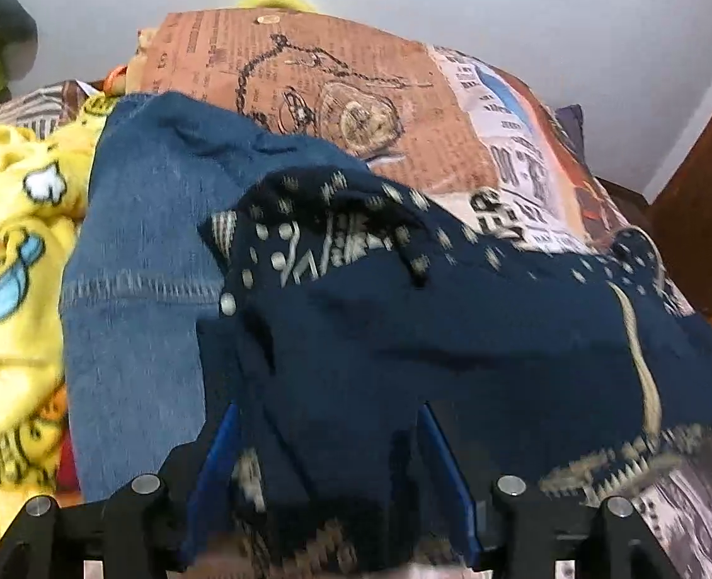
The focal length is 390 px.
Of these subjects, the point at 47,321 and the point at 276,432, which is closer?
the point at 276,432

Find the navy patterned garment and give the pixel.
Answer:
(455, 335)

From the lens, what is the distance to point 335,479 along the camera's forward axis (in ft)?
0.46

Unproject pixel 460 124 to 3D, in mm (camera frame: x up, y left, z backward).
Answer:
(209, -134, -448)

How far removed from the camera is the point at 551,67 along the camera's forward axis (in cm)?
119.9

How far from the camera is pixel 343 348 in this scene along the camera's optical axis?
6.56 inches

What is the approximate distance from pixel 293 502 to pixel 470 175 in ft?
1.19

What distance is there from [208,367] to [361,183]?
121 millimetres

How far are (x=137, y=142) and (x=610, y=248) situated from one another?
42.0 centimetres

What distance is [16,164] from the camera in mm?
226

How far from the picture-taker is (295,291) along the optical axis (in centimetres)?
18.3

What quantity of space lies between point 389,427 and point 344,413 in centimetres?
2.0

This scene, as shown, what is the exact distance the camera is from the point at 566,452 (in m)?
0.16

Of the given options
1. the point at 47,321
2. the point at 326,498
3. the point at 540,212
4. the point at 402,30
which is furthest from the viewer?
the point at 402,30

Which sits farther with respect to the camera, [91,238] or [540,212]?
[540,212]

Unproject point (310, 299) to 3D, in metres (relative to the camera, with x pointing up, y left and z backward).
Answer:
(-0.005, 0.021, -0.179)

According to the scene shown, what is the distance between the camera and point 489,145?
42.1 centimetres

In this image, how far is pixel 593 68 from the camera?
118.7 centimetres
